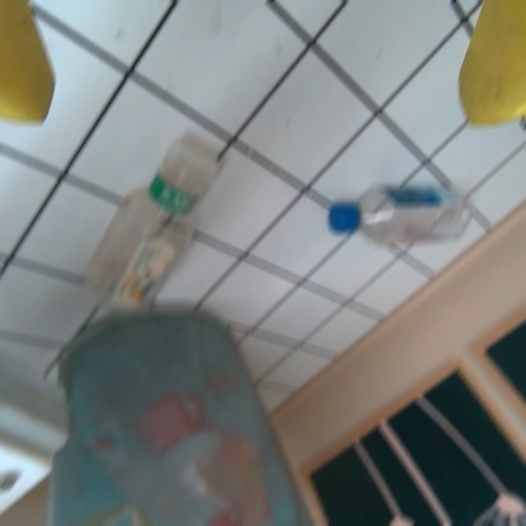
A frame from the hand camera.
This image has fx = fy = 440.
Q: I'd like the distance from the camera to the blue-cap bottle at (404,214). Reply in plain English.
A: It's 0.444 m away.
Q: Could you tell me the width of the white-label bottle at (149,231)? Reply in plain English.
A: About 0.067 m, judging by the image.
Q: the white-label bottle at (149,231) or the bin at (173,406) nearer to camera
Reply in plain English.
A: The white-label bottle is in front.
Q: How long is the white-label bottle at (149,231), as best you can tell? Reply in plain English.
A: About 0.164 m, I think.
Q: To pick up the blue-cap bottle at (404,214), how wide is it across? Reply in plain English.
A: 0.062 m or so.
